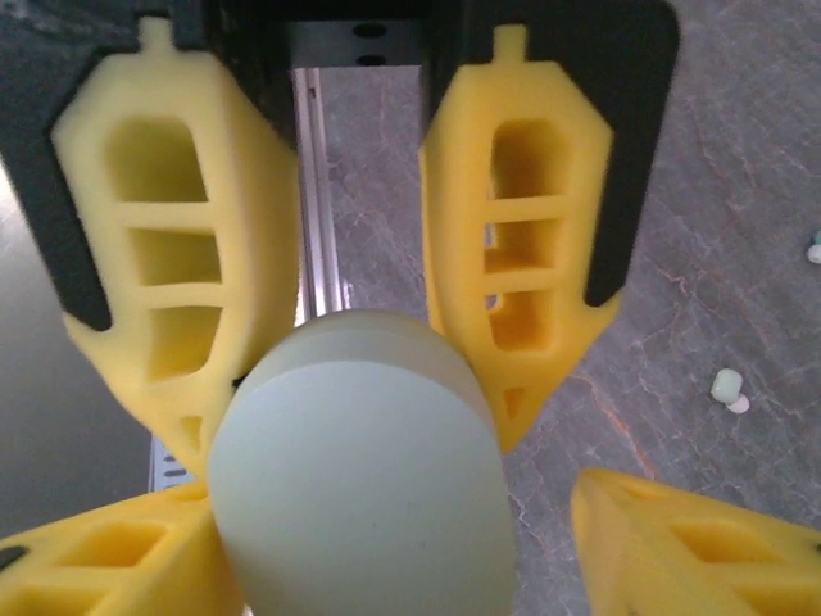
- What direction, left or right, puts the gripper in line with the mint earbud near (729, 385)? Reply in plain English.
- Confirmed: right.
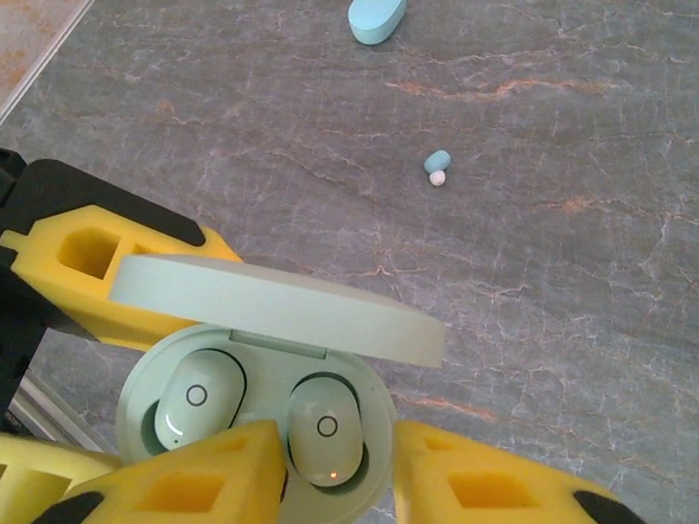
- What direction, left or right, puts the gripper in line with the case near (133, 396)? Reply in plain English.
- Confirmed: left.
